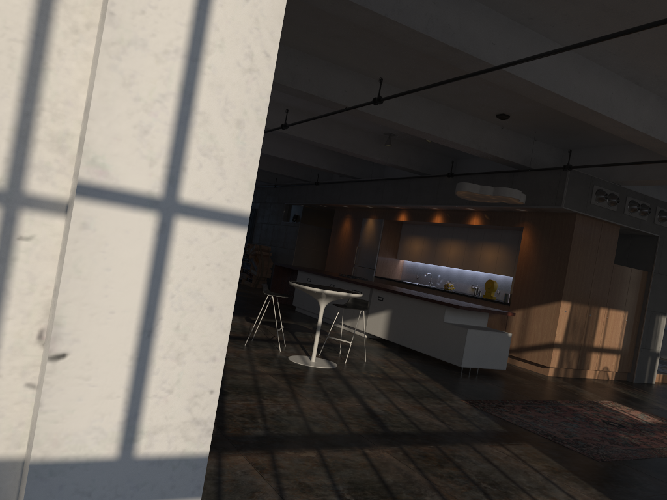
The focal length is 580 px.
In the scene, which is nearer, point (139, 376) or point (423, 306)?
point (139, 376)

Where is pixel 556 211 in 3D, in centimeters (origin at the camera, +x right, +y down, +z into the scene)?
(330, -85, 959)

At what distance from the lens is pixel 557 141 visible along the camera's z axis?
10.0 meters

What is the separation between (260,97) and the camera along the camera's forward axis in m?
1.46

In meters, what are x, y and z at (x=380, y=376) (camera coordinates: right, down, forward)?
(0.27, 1.39, 7.03)

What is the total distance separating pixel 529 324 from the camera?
9.90 meters

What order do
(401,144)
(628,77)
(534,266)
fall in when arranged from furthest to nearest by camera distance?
(401,144) → (534,266) → (628,77)

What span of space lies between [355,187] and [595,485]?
36.2ft

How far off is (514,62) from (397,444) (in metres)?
3.45

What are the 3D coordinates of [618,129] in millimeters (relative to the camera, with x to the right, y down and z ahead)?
(3189, -1627, 7067)

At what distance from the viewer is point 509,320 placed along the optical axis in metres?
10.3

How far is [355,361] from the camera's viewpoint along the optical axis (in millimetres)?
7828

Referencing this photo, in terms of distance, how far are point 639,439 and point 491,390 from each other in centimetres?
186

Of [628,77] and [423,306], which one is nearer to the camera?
[628,77]

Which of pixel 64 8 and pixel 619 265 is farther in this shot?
pixel 619 265

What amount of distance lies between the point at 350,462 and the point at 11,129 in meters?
3.16

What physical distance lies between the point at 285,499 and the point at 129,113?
2470 mm

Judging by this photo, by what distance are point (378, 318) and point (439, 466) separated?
5.93 metres

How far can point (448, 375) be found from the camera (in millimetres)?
7949

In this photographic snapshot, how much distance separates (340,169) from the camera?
14756 mm

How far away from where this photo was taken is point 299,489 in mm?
3309

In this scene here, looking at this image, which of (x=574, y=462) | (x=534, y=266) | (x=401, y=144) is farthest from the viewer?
(x=401, y=144)

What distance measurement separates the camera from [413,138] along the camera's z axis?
459 inches
